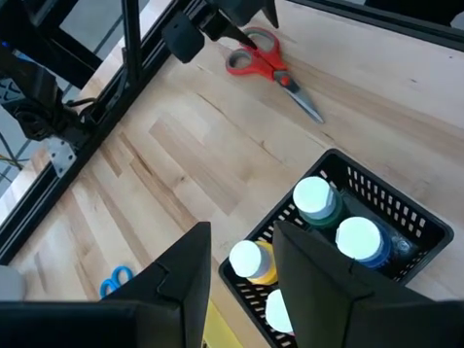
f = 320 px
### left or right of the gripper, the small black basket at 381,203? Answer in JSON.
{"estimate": "right"}

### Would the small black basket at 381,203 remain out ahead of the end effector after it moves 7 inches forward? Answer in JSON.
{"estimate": false}

